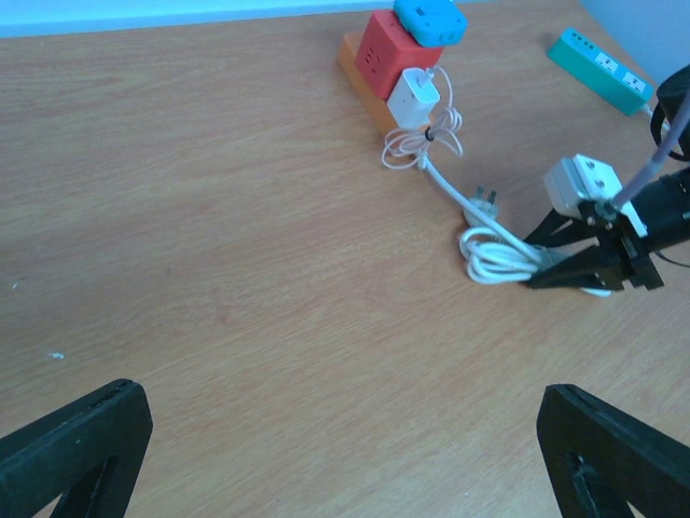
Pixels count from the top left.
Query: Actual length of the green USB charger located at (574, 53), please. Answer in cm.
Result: I make the green USB charger located at (574, 53) about 15.5 cm.
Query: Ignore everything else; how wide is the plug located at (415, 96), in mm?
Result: Around 44 mm, I'd say.
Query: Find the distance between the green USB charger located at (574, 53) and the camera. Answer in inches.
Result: 24.2 in from the camera.
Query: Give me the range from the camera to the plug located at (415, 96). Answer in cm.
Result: Roughly 40.1 cm from the viewpoint.
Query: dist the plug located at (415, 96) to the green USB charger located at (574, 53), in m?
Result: About 0.374 m.
